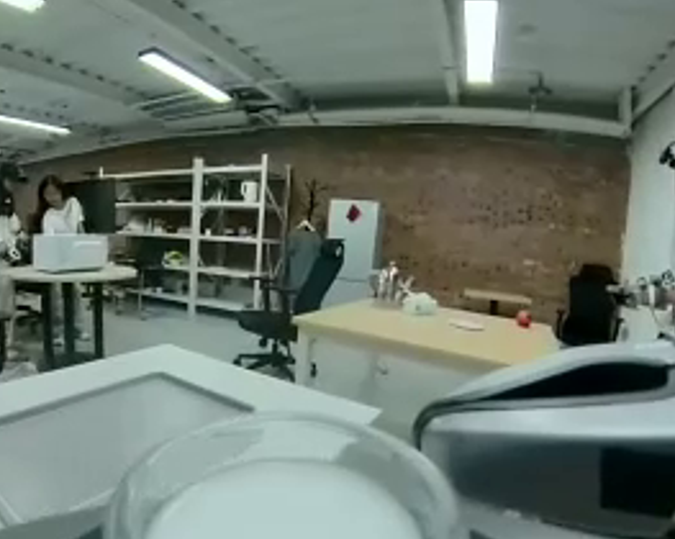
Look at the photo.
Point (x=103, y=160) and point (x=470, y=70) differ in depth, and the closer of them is point (x=470, y=70).
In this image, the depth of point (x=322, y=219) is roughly 4.25 meters.
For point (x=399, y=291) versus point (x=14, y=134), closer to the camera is point (x=399, y=291).
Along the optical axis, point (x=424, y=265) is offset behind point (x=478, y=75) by 1.30 meters.
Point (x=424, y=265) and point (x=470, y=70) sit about 1.93 meters from each other.
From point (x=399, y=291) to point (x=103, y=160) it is 5.37 meters.
